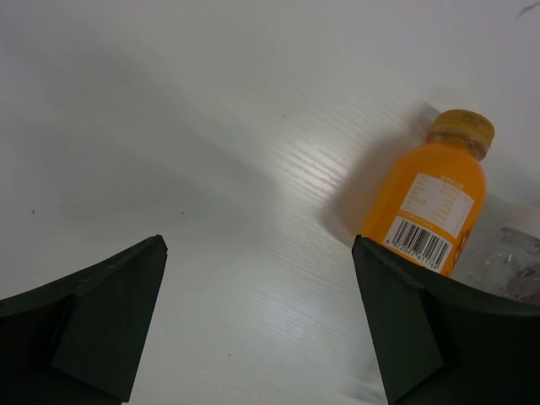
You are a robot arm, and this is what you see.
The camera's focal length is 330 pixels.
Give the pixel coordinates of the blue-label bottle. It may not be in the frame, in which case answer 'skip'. skip
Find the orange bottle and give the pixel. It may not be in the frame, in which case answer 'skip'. [425, 211]
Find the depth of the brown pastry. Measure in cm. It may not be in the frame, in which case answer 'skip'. skip
